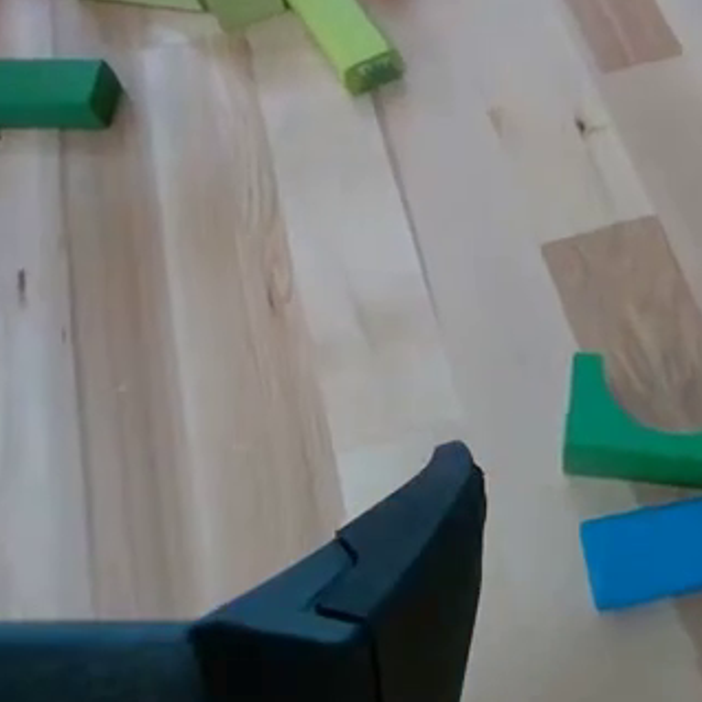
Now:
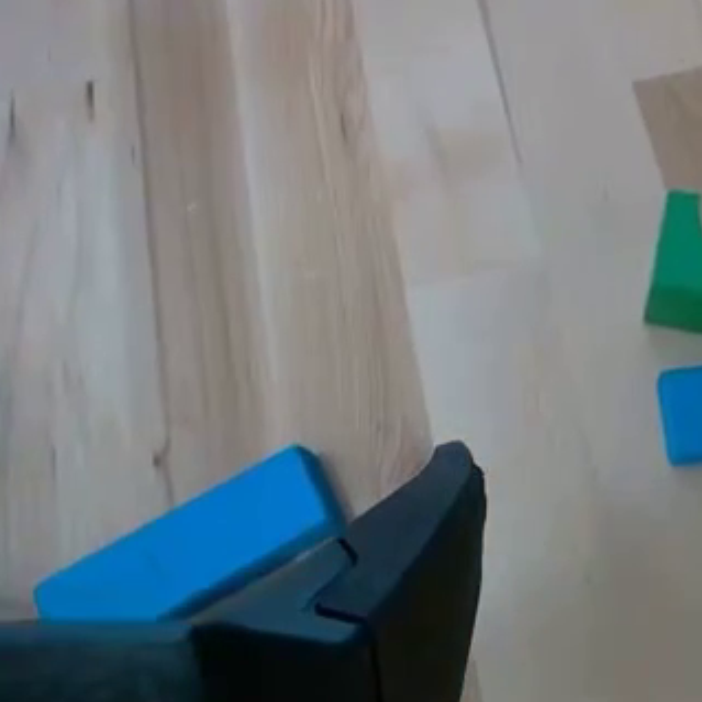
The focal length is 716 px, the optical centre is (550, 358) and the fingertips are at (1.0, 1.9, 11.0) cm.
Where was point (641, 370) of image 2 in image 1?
[563, 522]
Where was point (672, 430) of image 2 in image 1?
[597, 577]
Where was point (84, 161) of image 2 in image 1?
[14, 348]
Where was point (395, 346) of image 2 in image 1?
[326, 514]
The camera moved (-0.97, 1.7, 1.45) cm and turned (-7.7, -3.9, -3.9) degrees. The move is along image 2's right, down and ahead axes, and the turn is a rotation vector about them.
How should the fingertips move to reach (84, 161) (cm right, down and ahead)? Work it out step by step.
Match in image 1: (14, 348)
Lens distortion: small
Corrected for the turn = (14, 348) rotated by (7.7, 3.9, 3.9) degrees = (85, 220)
Shift in y = 220 - 161 = 59 px
Pixels from centre = 220 - 358 = -138 px
Depth = (focal length · move down - pixels from centre · move ahead) / shift = (716 · 1.7 - (-138) · 1.45) / 59 = (1217.2 - (-200.1)) / 59 = 1417.3 / 59 = 24.0 cm
Right of the camera ≈ -15.8 cm
Down from the camera ≈ -6.7 cm
Offset = (right, down, depth) - fingertips = (-15.8, -6.7, 24.0) - (1.0, 1.9, 11.0) = (-16.8, -8.6, 13.0) cm
Between the fingers? no
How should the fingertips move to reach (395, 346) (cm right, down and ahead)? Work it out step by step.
Match in image 1: (326, 514)
Lens distortion: small
Corrected for the turn = (326, 514) rotated by (7.7, 3.9, 3.9) degrees = (376, 400)
Shift in y = 400 - 346 = 54 px
Pixels from centre = 400 - 358 = 42 px
Depth = (focal length · move down - pixels from centre · move ahead) / shift = (716 · 1.7 - 42 · 1.45) / 54 = (1217.2 - 60.9) / 54 = 1156.3 / 54 = 21.4 cm
Right of the camera = (x - centre x) · depth / focal length = (395 - 550) · 21.4 / 716 = -4.6 cm
Down from the camera = (y - centre y) · depth / focal length = (346 - 358) · 21.4 / 716 = -0.4 cm
Offset = (right, down, depth) - fingertips = (-4.6, -0.4, 21.4) - (1.0, 1.9, 11.0) = (-5.6, -2.3, 10.4) cm
Between the fingers? no
